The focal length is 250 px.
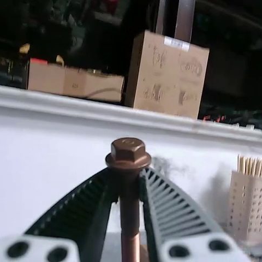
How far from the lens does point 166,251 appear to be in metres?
0.070

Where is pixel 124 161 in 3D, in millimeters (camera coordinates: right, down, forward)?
(-3, 15, 120)

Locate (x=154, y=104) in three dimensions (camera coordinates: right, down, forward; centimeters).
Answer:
(5.8, -6.5, 61.3)

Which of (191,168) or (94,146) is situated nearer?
(94,146)

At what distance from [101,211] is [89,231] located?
1.5 cm

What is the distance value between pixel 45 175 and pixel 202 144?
38.4 cm

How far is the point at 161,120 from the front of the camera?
1.833ft

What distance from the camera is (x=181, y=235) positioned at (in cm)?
7.6

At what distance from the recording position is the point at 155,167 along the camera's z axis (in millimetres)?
562

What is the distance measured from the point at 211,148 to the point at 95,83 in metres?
0.355

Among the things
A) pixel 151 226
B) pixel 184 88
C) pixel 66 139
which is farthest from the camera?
pixel 184 88

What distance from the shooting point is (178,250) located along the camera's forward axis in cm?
7.1

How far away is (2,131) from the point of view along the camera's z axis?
1.360 ft

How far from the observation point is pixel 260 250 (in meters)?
0.529

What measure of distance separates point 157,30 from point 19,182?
0.492 meters

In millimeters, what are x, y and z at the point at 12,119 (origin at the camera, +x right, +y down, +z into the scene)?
(-203, -20, 422)

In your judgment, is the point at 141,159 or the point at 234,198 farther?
the point at 234,198

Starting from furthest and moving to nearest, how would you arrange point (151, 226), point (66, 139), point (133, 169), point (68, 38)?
point (68, 38), point (66, 139), point (133, 169), point (151, 226)

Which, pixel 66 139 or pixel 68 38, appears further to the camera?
pixel 68 38

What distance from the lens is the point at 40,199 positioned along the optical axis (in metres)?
0.450

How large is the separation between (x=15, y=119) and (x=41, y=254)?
1.315 ft

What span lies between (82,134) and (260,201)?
41.8 cm

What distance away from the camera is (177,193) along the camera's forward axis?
0.096 m
